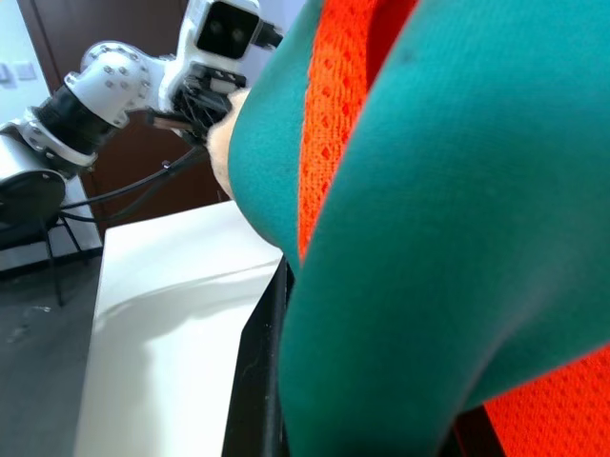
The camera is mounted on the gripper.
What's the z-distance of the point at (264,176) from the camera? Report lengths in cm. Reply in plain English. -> Roughly 7.3 cm.
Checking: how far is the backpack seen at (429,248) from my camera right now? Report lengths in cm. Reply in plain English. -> I'd say 4.9 cm.
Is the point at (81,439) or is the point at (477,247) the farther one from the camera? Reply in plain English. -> The point at (81,439) sits farther back.
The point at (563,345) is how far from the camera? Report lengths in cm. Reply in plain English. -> Its depth is about 6.1 cm.
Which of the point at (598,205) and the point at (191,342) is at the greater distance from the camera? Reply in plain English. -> The point at (191,342) is farther.
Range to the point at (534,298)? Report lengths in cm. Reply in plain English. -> Around 5.5 cm.
